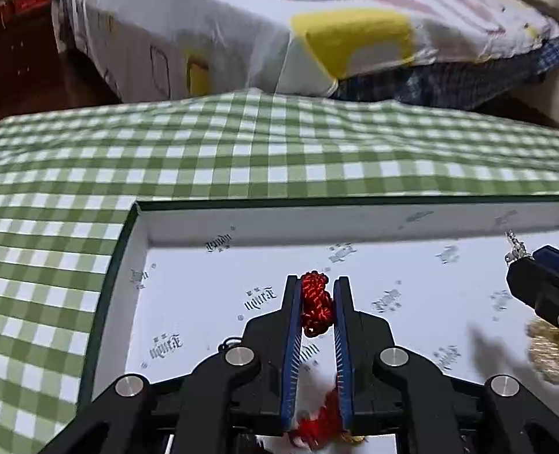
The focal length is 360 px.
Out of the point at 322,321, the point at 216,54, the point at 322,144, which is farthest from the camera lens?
the point at 216,54

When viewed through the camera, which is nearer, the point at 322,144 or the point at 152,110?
the point at 322,144

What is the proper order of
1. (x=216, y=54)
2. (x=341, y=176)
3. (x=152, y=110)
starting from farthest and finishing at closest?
(x=216, y=54), (x=152, y=110), (x=341, y=176)

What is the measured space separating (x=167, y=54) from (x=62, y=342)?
23.69 inches

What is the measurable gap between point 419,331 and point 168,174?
21.4 cm

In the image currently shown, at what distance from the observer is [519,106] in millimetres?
1333

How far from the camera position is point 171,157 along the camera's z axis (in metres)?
0.28

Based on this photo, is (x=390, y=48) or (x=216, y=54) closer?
(x=390, y=48)

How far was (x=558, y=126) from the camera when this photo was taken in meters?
1.23

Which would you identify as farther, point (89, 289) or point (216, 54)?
point (216, 54)

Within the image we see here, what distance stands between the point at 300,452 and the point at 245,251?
12.4 cm

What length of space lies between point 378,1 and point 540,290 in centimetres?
55.5

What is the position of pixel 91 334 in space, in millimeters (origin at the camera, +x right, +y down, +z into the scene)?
(-88, 51, 145)

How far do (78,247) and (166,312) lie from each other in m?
0.09

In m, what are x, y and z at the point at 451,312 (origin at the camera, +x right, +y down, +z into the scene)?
(0.099, 0.052, 0.188)

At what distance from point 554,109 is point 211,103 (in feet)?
5.34

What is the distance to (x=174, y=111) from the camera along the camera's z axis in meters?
0.34

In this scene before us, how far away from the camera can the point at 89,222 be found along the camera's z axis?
23.9 centimetres

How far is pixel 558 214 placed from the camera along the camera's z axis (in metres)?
0.22

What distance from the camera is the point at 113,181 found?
0.876ft

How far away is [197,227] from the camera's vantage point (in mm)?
216

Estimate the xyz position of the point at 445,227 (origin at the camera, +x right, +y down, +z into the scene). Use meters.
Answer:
(0.112, 0.001, 0.223)

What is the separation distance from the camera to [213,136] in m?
0.31
